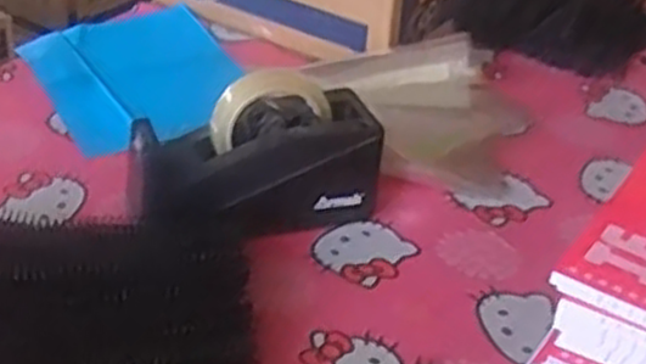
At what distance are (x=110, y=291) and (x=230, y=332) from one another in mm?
88

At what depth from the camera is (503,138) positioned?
92.9 centimetres

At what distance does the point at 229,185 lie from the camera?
715 millimetres

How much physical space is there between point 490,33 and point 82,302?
2.201ft

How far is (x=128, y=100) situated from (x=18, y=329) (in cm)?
43.3

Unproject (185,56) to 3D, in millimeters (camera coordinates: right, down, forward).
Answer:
(-159, -145, 1041)

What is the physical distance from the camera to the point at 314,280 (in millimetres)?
706

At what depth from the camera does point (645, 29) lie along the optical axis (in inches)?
43.94

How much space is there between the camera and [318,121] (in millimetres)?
749

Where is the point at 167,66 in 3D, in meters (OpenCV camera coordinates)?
(-0.179, -0.133, 1.034)

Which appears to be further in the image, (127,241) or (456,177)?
(456,177)

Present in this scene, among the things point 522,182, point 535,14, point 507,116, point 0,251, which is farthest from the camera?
point 535,14

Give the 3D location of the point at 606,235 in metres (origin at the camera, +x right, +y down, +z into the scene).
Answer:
(0.127, 0.024, 0.419)

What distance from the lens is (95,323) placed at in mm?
600

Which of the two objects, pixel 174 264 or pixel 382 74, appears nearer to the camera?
pixel 174 264

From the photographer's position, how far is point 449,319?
2.287ft

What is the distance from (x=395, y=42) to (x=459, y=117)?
112 millimetres

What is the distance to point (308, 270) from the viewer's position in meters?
0.71

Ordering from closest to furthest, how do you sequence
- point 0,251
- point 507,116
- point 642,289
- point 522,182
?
point 642,289 < point 0,251 < point 522,182 < point 507,116

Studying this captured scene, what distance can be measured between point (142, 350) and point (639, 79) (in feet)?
2.29

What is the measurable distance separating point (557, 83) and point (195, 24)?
42.0cm

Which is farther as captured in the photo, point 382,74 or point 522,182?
point 382,74

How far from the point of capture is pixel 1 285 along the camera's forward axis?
598 millimetres
